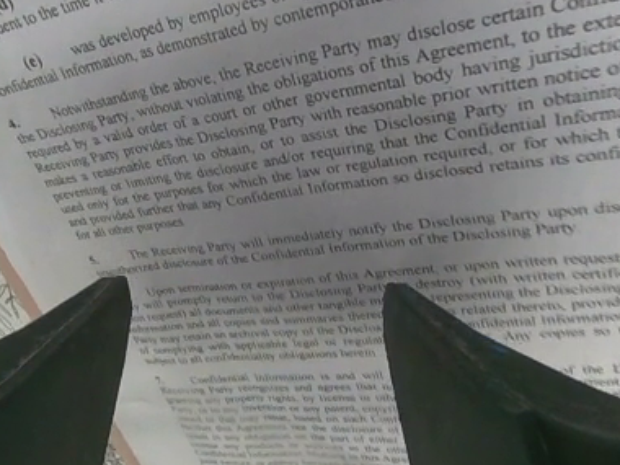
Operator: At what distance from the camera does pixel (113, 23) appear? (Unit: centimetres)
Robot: approx. 13 centimetres
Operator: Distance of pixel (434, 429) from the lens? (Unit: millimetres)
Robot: approx. 108 millimetres
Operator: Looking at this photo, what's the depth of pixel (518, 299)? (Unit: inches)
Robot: approx. 6 inches
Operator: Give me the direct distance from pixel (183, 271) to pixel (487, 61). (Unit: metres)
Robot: approx. 0.09 metres
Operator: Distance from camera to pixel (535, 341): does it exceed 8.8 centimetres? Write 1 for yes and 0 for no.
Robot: 1
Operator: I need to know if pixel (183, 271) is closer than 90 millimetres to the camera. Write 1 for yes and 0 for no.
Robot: 0
